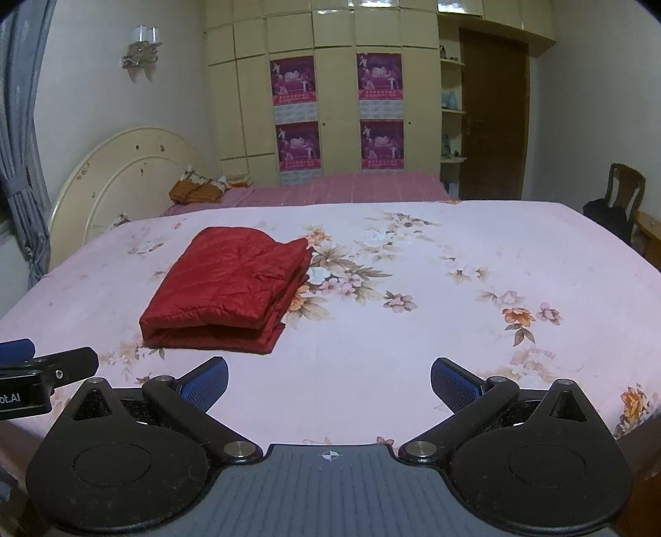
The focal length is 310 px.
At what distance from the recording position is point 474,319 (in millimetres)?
448

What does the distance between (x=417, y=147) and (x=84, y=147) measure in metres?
2.544

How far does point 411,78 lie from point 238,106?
5.086 ft

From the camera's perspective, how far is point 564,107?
6.371ft

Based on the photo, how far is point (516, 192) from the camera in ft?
10.022

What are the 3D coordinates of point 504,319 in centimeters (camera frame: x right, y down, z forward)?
(27.6, 4.9, 44.1)

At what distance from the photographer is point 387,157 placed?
8.487 ft

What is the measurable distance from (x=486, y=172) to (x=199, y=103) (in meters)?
2.973

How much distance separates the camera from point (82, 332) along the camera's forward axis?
452 millimetres

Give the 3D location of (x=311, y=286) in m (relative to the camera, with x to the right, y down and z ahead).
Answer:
(-0.037, -0.003, 0.554)

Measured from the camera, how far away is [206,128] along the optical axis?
7.598 ft

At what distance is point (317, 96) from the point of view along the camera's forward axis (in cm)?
231.4

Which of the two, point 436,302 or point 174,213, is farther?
point 174,213

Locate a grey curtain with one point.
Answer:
(20,165)

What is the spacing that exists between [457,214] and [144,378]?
0.857 m

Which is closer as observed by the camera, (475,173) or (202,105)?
(202,105)

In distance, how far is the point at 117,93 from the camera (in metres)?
1.218

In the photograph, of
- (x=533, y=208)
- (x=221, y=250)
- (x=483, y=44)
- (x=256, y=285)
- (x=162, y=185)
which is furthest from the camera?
(x=483, y=44)
